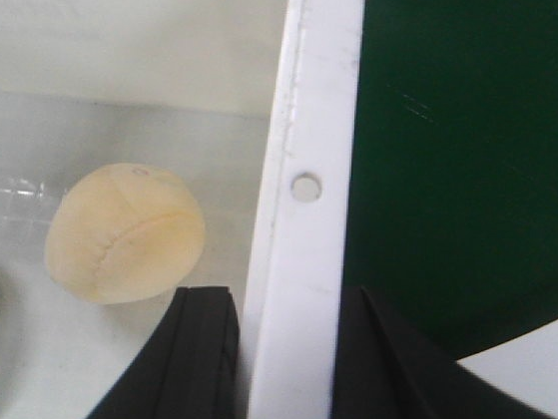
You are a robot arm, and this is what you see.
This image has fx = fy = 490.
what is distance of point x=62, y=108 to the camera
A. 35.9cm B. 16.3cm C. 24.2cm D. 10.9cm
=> A. 35.9cm
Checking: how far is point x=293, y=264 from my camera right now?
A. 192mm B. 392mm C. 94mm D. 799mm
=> C. 94mm
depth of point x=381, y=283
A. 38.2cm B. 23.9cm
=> A. 38.2cm
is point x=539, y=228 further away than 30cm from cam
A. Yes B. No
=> A. Yes
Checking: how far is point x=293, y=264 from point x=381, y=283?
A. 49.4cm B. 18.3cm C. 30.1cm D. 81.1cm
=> C. 30.1cm
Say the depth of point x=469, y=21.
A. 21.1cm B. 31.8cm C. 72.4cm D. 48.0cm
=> D. 48.0cm
